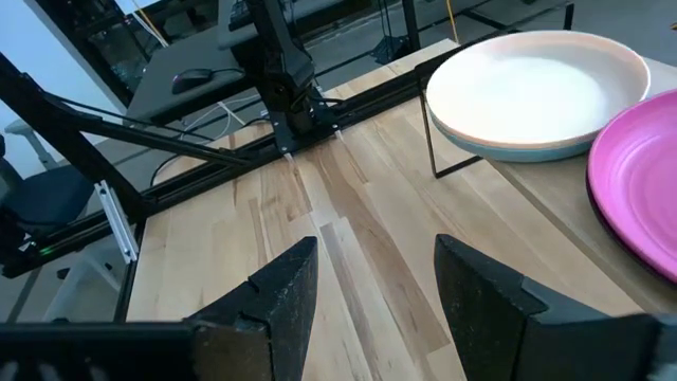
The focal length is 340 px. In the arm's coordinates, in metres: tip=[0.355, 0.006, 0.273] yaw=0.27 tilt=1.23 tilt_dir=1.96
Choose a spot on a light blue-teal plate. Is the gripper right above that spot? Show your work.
Light blue-teal plate: at (508, 155)
Spot straight below the gripper: below the picture
Error right in the picture ≈ 0.095 m
Error up in the picture ≈ 0.169 m
Picture right, in the arm's axes = (cos(yaw), sin(yaw)) = (cos(0.27), sin(0.27)) = (0.964, 0.267)
Picture up, in the arm's axes = (-sin(yaw), cos(yaw)) = (-0.267, 0.964)
Move = error right × picture right + error up × picture up = 0.095 × (0.964, 0.267) + 0.169 × (-0.267, 0.964) = (0.046, 0.188) m
Target = tip + move = (0.355, 0.006) + (0.046, 0.188) = (0.401, 0.194) m
Distance to move = √(0.046² + 0.188²) = 0.194 m
Lined up (within 0.02 m)? 0.194 ≥ 0.02, so no
